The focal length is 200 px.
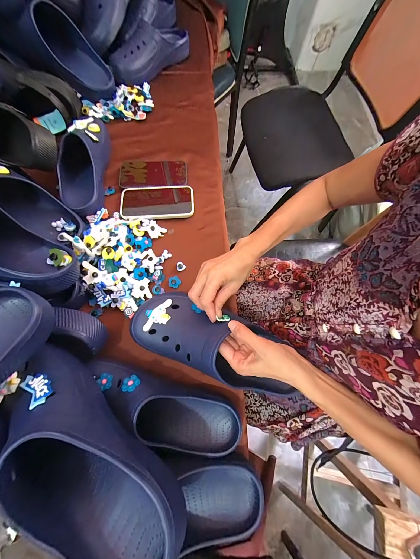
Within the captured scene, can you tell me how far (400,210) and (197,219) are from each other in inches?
13.98

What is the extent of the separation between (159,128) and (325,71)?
77.55 inches

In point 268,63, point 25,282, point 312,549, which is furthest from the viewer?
point 268,63

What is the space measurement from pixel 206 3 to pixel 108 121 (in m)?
0.688

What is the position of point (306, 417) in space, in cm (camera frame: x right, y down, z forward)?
(18.3, 26.1, 37.8)

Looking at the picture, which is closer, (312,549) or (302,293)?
(302,293)

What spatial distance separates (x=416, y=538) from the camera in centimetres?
40.9

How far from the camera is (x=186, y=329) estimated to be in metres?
0.323

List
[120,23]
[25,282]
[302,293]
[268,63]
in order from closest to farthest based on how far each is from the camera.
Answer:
1. [25,282]
2. [302,293]
3. [120,23]
4. [268,63]

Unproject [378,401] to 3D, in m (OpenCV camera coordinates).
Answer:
(0.190, 0.137, 0.226)

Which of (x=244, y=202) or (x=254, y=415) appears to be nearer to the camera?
(x=254, y=415)

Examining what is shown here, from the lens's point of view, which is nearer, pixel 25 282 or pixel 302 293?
pixel 25 282

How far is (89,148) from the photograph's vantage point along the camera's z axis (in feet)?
1.440

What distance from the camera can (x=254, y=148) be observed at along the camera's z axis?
887mm

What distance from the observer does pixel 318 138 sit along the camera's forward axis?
838 millimetres

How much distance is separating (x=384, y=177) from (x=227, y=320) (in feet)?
0.935

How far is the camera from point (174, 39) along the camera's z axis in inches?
24.49

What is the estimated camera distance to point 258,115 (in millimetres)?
943

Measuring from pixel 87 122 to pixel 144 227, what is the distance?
307 mm

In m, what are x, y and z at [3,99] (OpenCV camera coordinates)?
(-0.519, -0.453, 0.505)

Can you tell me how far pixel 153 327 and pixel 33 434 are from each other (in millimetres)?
174

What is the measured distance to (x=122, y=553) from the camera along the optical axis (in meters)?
0.201

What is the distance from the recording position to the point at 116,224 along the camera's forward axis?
0.440 metres
